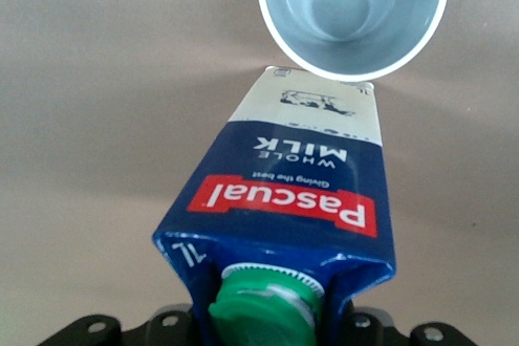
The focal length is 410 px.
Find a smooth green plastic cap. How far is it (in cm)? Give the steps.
Pixel: (265, 312)
Edges: (218, 294), (314, 343)
Size in the image = sqrt((314 - 218)**2 + (343 - 294)**2) = 108 px
True size ~ 2.8 cm
Distance from the camera = focal length * true size / size in the image = 410 * 2.8 / 108 = 10.6 cm
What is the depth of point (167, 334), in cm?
10.8
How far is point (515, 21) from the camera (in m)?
0.27
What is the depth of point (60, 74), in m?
0.29
